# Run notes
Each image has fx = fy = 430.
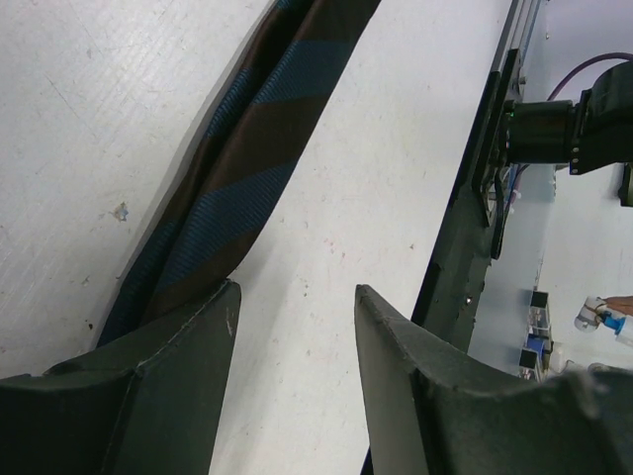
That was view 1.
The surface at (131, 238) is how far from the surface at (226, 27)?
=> 3.0 in
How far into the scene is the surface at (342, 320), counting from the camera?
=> 8.8 in
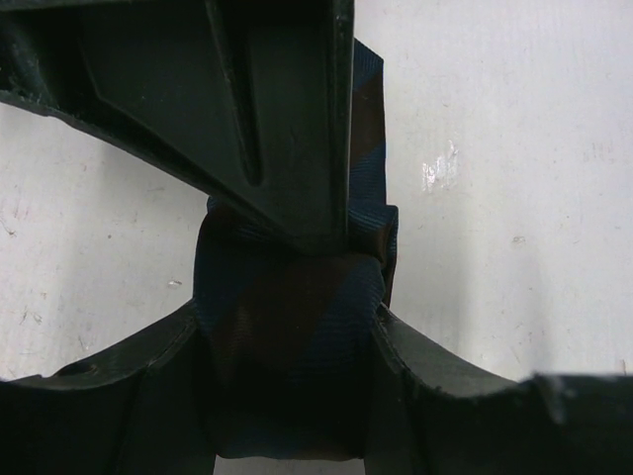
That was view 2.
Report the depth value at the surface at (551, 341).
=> 6.2 in
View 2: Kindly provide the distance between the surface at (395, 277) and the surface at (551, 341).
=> 2.4 in
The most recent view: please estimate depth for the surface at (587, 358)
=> 6.1 in
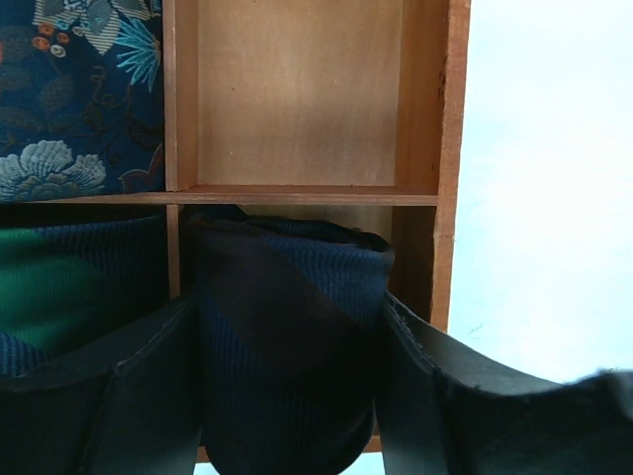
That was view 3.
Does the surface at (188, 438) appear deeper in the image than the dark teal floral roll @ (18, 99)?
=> yes
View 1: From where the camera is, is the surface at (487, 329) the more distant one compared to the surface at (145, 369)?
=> yes
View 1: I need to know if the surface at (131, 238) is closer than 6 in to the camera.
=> yes
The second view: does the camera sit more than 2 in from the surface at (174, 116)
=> yes
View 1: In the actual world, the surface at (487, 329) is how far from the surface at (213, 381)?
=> 18.1 in
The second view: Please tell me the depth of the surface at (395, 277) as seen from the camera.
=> 6.4 in
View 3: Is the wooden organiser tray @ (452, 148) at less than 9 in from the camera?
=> yes
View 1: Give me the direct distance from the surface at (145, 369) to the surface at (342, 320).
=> 6.2 in
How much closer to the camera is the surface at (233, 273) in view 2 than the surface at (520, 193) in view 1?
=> 17.0 in
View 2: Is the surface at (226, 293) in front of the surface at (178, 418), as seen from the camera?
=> no
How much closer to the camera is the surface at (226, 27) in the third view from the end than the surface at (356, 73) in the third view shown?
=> 1.3 in
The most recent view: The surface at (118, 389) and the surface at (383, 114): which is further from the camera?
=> the surface at (383, 114)
